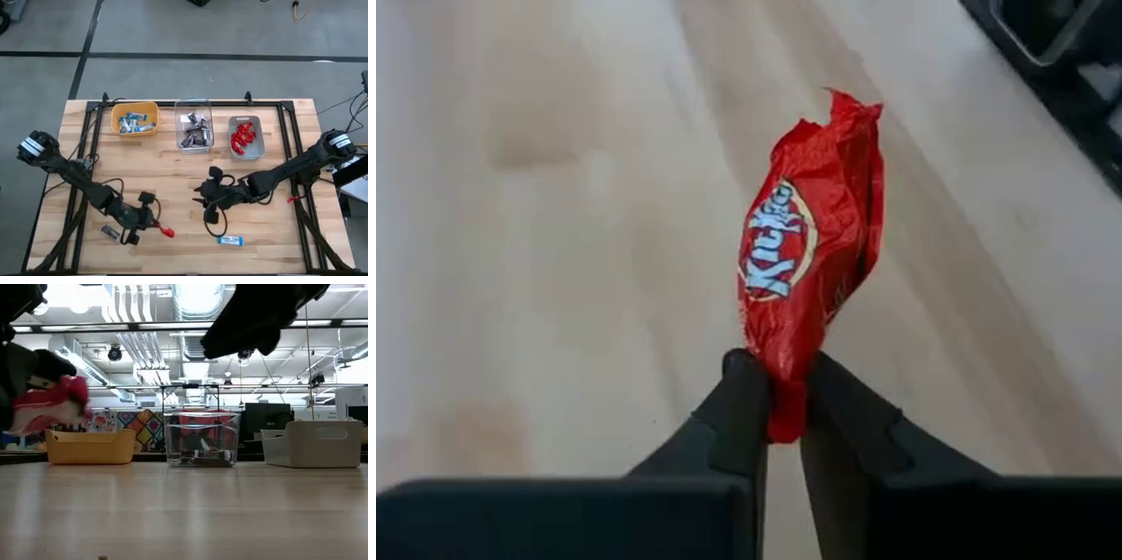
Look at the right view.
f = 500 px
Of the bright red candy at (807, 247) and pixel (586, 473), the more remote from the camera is pixel (586, 473).
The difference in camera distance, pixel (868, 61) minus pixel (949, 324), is 2.3 inches.
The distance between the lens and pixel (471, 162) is 7.5 inches.
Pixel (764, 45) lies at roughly 9.0 inches from the camera.
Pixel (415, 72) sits 8.3 inches from the camera.
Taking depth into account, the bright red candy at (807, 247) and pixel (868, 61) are 6.4 inches apart.
